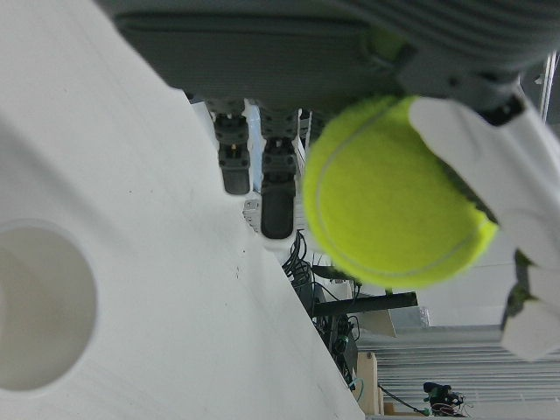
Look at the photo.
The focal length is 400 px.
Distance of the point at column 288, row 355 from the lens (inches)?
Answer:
33.5 inches.
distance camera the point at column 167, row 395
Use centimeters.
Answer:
46.2 centimeters.
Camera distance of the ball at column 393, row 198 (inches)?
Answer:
4.4 inches.
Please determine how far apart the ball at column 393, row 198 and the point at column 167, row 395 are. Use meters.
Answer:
0.442 meters.
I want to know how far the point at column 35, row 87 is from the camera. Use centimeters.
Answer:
33.9 centimeters.
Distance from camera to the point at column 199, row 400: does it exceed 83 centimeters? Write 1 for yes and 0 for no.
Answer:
0
